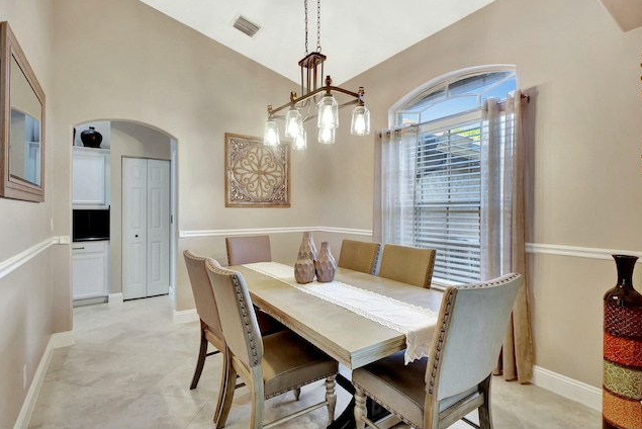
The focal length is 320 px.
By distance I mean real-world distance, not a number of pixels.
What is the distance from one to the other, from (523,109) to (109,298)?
5047 mm

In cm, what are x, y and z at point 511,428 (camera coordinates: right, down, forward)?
(112, 126, 191)

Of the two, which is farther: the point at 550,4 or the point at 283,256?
the point at 283,256

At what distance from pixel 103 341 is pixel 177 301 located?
2.43 feet

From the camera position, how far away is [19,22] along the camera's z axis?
1.89 meters

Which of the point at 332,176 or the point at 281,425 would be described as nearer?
the point at 281,425

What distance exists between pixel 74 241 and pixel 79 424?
9.36 ft

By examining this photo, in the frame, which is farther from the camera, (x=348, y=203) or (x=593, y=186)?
(x=348, y=203)

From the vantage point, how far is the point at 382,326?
4.74ft

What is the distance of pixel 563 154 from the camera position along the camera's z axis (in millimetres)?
2217

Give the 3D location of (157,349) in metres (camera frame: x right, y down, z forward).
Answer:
(-1.49, 1.23, 2.96)

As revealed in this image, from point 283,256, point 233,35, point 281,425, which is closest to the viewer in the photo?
point 281,425

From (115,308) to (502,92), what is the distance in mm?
4905

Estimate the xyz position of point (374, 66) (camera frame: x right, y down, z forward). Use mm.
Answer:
(614, -1696, 3705)

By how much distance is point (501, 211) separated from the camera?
247cm

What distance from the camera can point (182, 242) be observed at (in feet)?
11.9

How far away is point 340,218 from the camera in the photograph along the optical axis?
168 inches

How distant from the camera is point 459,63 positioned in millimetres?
2847

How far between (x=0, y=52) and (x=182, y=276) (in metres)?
2.62

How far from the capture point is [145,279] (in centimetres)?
454

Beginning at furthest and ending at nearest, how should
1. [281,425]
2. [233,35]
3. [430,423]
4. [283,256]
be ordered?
[283,256], [233,35], [281,425], [430,423]

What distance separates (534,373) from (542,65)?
2246 millimetres

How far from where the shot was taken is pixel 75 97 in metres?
3.09
